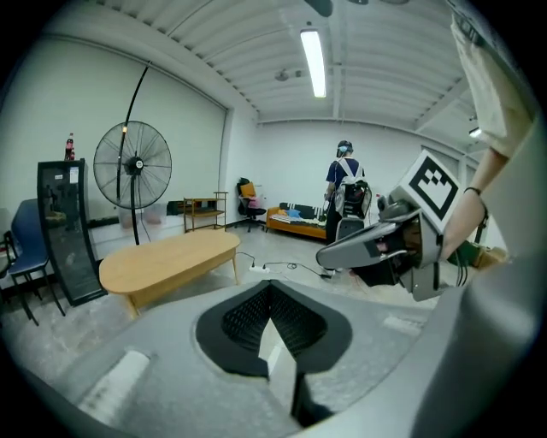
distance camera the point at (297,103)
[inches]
88.0
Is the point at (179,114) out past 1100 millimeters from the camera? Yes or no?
yes
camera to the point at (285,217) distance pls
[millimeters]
2654
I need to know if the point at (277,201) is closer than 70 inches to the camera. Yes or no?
no
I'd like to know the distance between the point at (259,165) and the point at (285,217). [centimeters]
157.1
